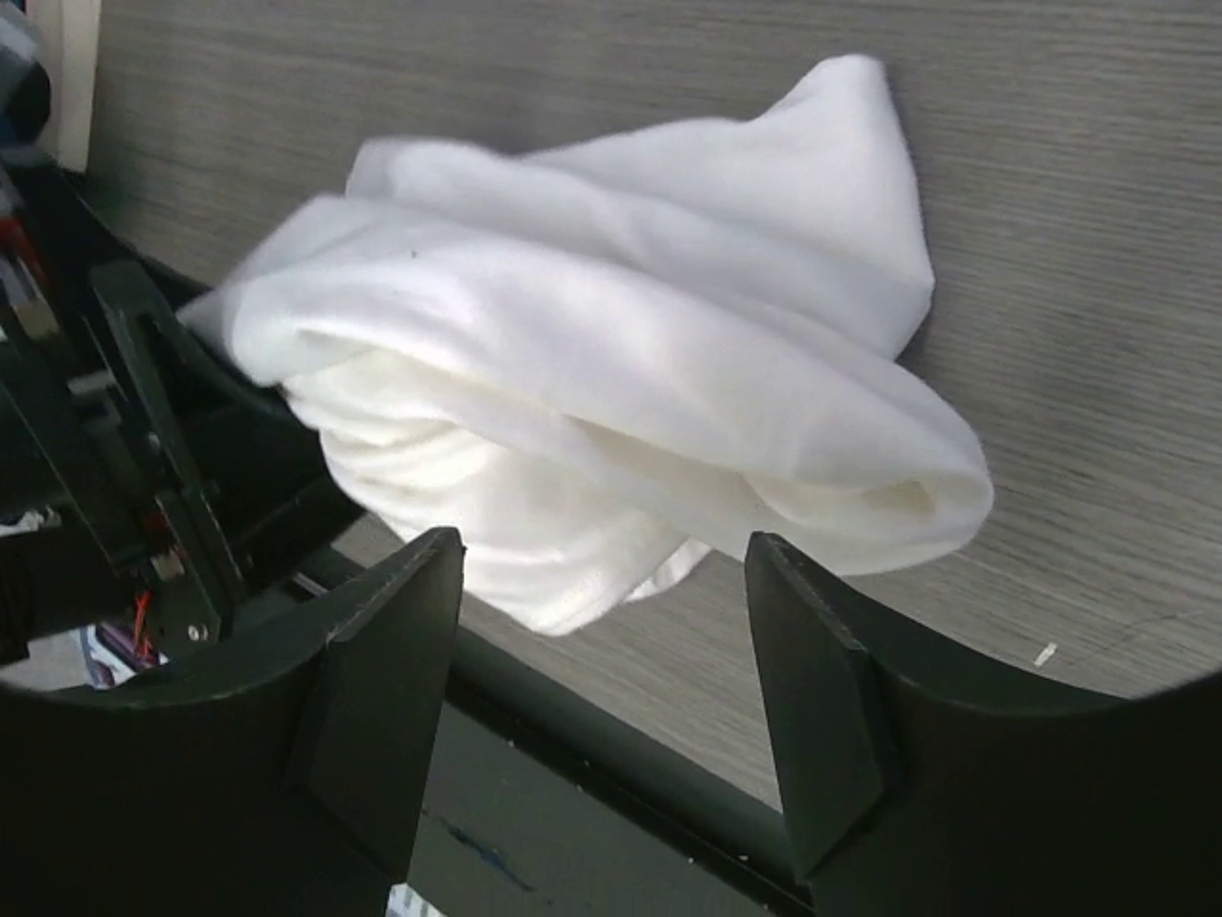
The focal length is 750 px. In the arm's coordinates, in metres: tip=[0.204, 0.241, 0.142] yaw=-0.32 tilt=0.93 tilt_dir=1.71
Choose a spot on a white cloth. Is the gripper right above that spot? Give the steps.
White cloth: pixel (604, 354)
Going straight down, the gripper lands at: (693, 519)
Error right in the image ≈ -0.013 m
Error up in the image ≈ 0.040 m
Image right, in the arm's axes = (cos(yaw), sin(yaw)) = (cos(-0.32), sin(-0.32)) = (0.949, -0.315)
Image up, in the arm's axes = (-sin(yaw), cos(yaw)) = (0.315, 0.949)
Move = error right × image right + error up × image up = -0.013 × (0.949, -0.315) + 0.040 × (0.315, 0.949) = (0.000, 0.042) m
New position = tip + move = (0.204, 0.241) + (0.000, 0.042) = (0.204, 0.283) m
Distance to move = √(0.000² + 0.042²) = 0.042 m
Lined up (within 0.02 m)? 0.042 ≥ 0.02, so no
